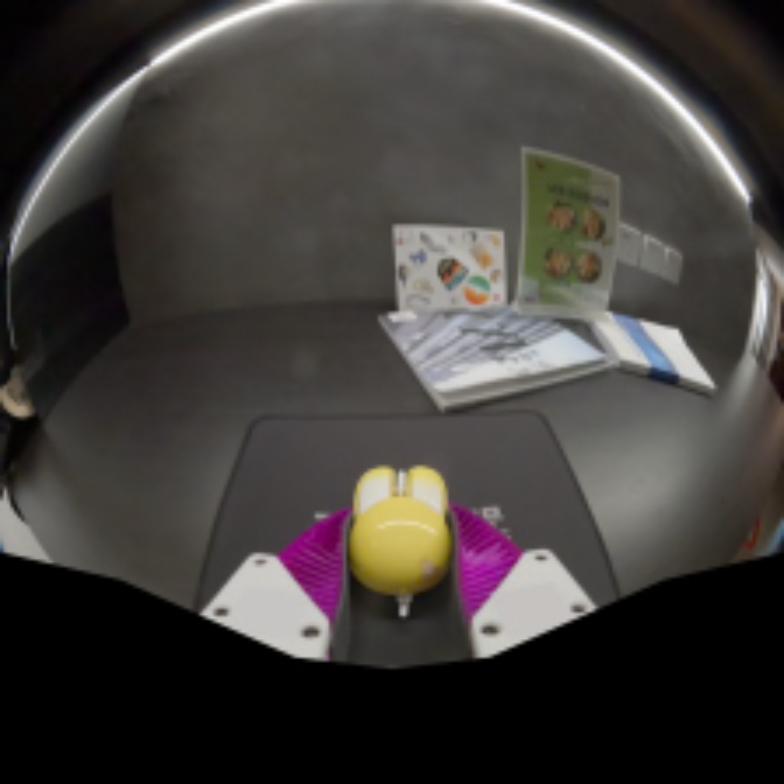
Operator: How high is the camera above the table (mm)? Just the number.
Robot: 204
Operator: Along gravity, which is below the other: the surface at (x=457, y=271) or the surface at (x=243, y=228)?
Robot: surface at (x=457, y=271)
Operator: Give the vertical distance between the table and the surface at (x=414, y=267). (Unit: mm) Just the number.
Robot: 77
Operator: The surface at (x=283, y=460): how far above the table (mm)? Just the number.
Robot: 0
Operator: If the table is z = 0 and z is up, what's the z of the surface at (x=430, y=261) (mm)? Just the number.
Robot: 87
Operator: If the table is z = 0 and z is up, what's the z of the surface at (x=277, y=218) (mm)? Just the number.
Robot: 172
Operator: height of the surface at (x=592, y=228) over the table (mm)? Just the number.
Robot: 199
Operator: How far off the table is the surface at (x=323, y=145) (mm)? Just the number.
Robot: 309
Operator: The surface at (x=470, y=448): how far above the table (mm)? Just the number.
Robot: 0
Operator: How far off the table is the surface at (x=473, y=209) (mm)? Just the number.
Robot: 183
